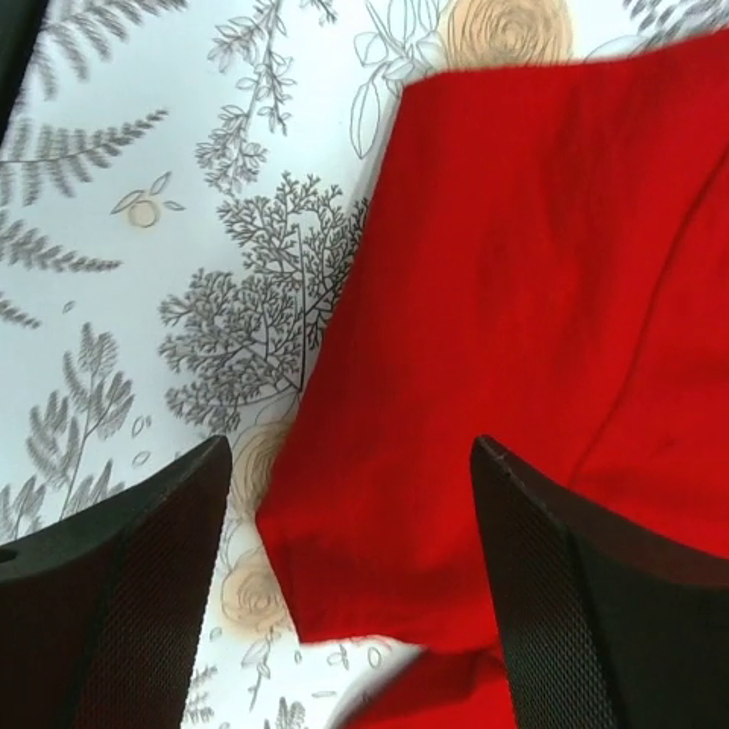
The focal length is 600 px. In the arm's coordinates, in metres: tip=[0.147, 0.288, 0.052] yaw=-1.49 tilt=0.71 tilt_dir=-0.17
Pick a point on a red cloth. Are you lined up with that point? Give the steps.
Red cloth: pixel (594, 281)
Where the gripper would land if it went straight down: (328, 416)
Offset right in the image ≈ 0.084 m
Offset up in the image ≈ 0.039 m
Image right, in the arm's axes = (cos(yaw), sin(yaw)) = (cos(-1.49), sin(-1.49)) = (0.081, -0.997)
Image up, in the arm's axes = (-sin(yaw), cos(yaw)) = (0.997, 0.081)
Move = offset right × image right + offset up × image up = 0.084 × (0.081, -0.997) + 0.039 × (0.997, 0.081) = (0.046, -0.081) m
New position = tip + move = (0.147, 0.288) + (0.046, -0.081) = (0.193, 0.207) m
Length of the move = √(0.046² + (-0.081)²) = 0.093 m
Lined up (within 0.02 m)? 0.093 ≥ 0.02, so no
